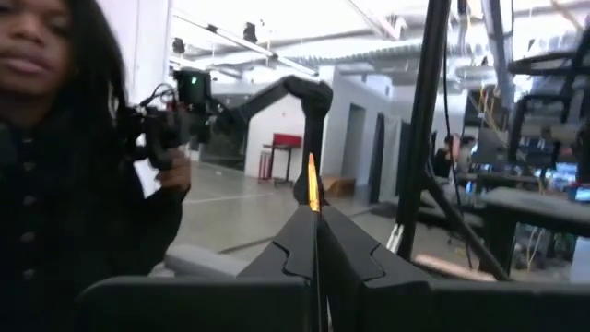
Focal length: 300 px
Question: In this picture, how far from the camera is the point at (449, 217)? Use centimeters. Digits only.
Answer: 59.6

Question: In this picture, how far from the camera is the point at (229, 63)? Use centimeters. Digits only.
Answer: 562.4

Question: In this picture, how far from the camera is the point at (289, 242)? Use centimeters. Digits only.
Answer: 7.5

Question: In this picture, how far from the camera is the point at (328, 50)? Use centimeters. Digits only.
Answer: 506.0

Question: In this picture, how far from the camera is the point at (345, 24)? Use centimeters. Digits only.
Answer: 451.8

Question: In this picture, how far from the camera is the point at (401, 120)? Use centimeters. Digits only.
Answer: 541.1

